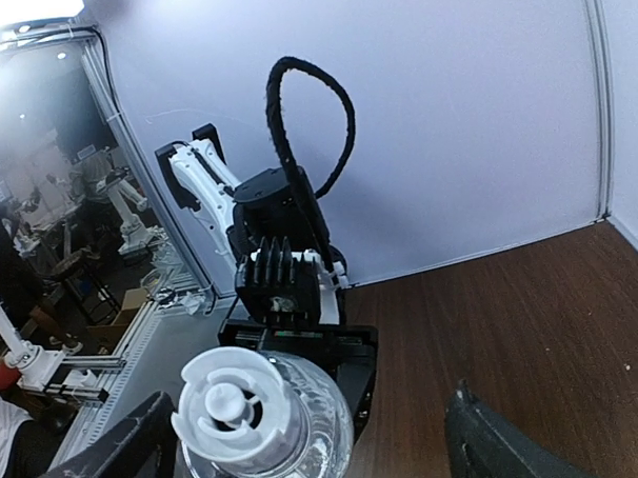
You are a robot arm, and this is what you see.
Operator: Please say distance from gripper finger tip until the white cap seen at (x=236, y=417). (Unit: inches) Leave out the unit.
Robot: 1.0
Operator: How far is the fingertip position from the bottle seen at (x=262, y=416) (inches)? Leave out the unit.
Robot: 0.8
